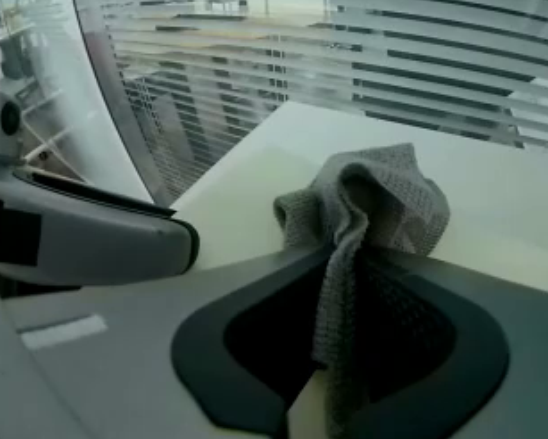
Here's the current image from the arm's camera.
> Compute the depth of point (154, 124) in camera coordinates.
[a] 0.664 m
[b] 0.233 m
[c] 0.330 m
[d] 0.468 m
[a] 0.664 m
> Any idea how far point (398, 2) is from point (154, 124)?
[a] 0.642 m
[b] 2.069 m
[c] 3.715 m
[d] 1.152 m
[a] 0.642 m
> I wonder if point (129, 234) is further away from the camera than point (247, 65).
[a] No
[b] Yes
[a] No
